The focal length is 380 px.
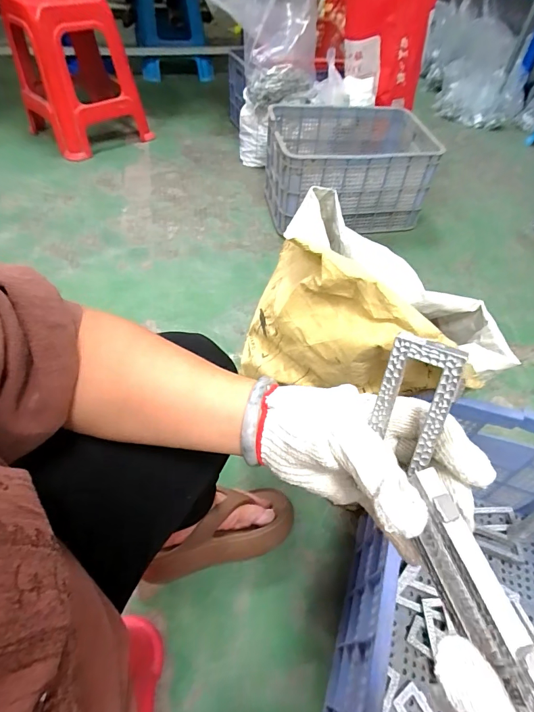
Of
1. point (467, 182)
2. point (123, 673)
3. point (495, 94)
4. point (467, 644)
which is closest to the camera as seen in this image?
point (467, 644)

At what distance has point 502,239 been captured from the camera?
1.347 meters

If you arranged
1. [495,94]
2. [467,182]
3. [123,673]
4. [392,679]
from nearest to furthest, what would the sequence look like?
1. [123,673]
2. [392,679]
3. [467,182]
4. [495,94]

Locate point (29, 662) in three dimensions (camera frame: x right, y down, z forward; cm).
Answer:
(-9.7, 12.6, 16.9)

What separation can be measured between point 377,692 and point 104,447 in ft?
1.130

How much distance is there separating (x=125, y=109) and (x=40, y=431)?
1745 mm

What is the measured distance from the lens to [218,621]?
632 millimetres

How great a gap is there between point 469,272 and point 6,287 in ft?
4.266

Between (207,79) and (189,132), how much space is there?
615 millimetres

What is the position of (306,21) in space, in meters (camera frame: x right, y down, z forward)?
(0.145, -1.200, 1.334)

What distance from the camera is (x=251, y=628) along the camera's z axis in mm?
624

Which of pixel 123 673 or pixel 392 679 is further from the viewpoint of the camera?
pixel 392 679

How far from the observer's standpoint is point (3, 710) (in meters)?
0.157

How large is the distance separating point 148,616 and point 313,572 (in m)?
0.274

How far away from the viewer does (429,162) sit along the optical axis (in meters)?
1.152

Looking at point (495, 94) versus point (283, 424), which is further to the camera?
point (495, 94)

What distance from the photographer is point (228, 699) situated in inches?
22.69

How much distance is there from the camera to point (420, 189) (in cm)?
122.3

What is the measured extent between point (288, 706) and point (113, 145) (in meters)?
1.908

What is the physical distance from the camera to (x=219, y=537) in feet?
2.081

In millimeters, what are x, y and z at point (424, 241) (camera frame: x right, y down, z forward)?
(563, -409, 1316)

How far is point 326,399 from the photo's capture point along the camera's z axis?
0.266 meters

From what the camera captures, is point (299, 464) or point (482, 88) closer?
point (299, 464)
